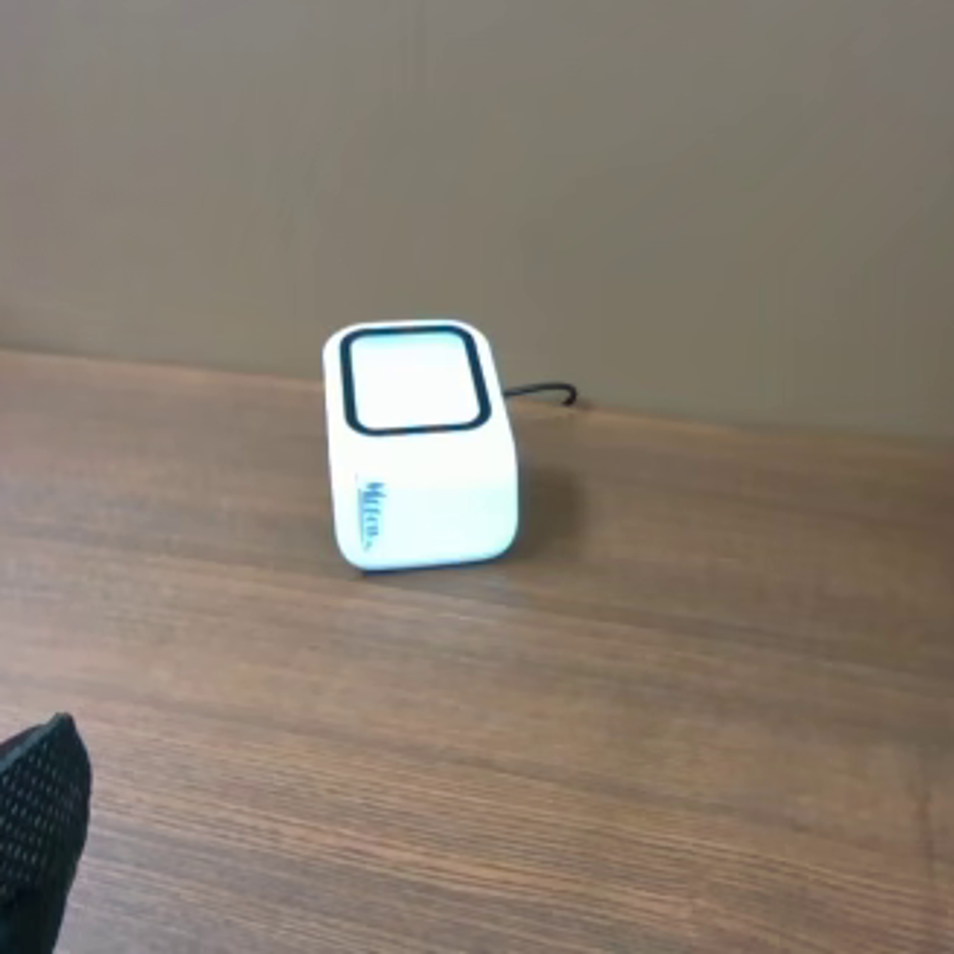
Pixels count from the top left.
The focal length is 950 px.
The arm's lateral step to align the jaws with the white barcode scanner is 63 mm to the left.
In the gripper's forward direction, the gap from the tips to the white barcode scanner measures 349 mm.
